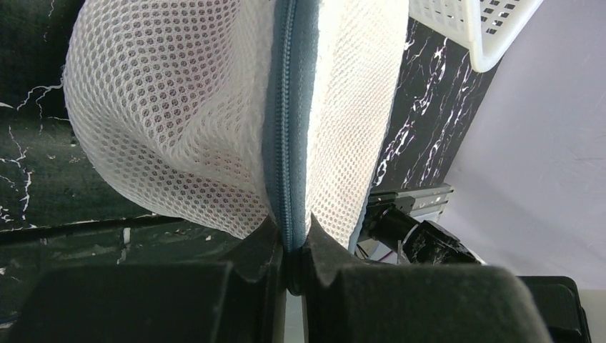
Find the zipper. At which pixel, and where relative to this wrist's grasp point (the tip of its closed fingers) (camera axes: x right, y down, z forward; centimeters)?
(284, 107), offset (-0.1, -3.8, -5.5)

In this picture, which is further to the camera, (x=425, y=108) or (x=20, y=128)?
(x=425, y=108)

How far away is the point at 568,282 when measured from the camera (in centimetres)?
16.4

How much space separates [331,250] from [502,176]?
674 millimetres

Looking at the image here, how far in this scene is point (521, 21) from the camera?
0.928ft

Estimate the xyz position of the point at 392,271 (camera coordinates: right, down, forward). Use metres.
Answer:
(0.010, 0.011, 0.033)

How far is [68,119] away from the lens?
180 mm

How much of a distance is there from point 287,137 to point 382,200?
0.438 meters

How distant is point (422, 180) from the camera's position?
0.581 metres

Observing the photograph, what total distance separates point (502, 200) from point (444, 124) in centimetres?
23.7

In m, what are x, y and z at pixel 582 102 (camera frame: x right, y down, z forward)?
(0.499, -0.126, 0.535)

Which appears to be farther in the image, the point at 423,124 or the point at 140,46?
the point at 423,124

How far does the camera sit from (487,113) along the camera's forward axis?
0.627 meters

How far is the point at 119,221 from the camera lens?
231mm

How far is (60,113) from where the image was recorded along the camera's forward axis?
176mm

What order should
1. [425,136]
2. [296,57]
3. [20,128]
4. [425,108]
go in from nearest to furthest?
[296,57] → [20,128] → [425,108] → [425,136]

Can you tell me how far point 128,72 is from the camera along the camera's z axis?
13.0cm

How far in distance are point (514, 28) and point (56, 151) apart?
0.378m
